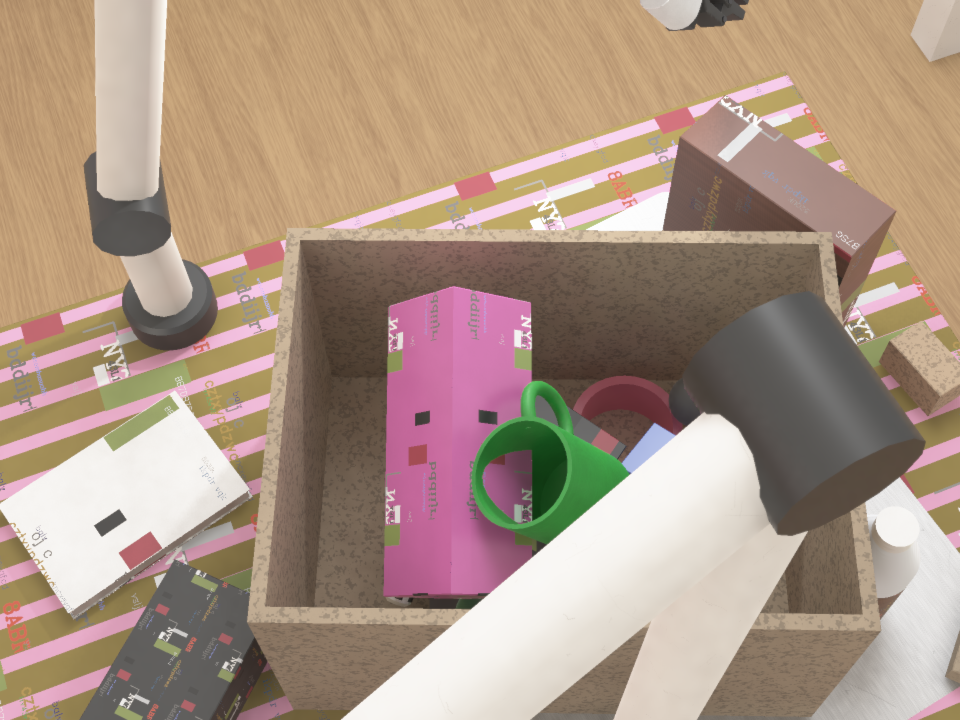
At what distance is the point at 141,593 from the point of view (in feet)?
3.631

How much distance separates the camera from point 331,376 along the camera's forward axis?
1.191m

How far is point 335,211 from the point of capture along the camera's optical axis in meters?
2.045

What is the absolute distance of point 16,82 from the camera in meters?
2.171

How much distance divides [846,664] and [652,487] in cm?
55.7

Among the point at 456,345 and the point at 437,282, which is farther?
the point at 437,282

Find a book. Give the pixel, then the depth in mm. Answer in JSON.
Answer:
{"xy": [124, 503], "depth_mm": 1127}

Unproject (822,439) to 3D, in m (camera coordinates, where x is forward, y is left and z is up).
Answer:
(0.404, -0.101, -0.023)

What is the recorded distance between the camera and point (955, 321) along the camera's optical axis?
1.942m

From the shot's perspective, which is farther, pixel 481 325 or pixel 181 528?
pixel 181 528

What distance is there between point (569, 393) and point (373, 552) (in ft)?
0.719

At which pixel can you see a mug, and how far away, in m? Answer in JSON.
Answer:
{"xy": [548, 467], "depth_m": 0.969}

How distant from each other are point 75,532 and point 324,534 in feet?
0.664

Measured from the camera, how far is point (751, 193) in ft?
3.440

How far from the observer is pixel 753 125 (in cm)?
107.0

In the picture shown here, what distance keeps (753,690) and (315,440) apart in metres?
0.388

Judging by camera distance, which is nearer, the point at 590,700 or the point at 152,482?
the point at 590,700

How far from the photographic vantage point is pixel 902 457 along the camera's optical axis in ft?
1.378

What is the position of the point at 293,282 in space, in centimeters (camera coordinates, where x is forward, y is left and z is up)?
(98.7, 13.5, 5.6)
